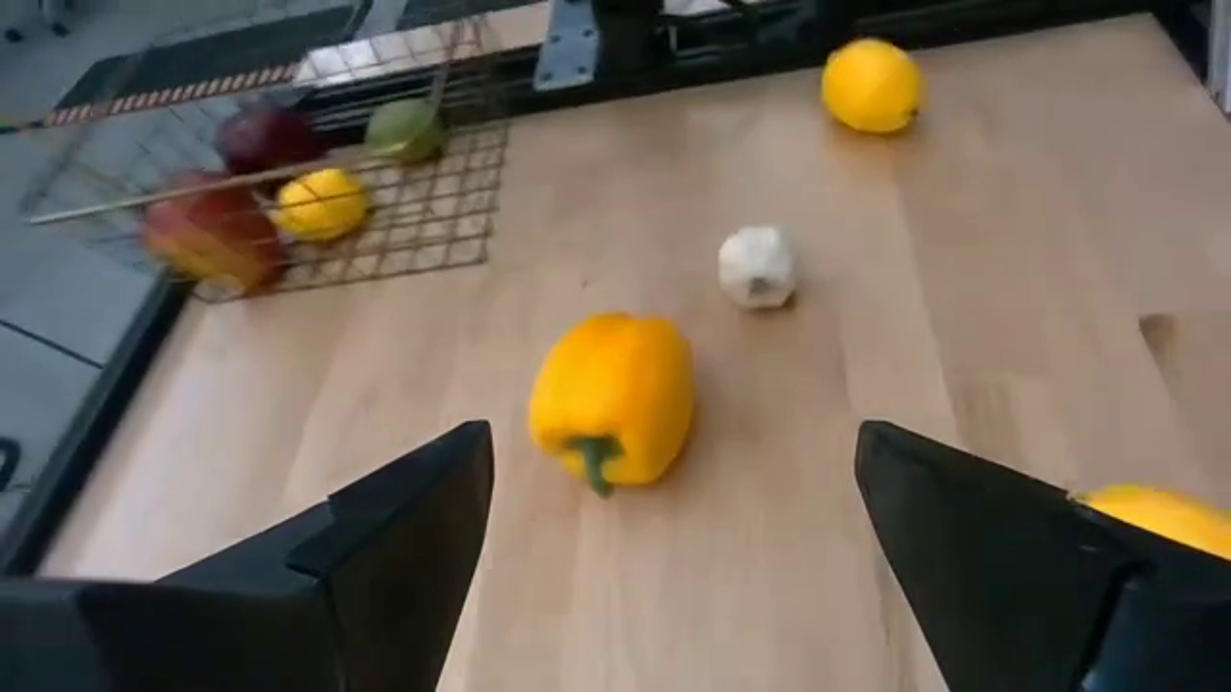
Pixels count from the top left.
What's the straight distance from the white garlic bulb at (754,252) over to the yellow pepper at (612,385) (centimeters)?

11.9 cm.

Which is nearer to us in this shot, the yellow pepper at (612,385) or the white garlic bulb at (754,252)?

The yellow pepper.

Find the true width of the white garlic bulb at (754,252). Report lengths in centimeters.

4.0 cm.

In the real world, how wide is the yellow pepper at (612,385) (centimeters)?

7.6 cm.

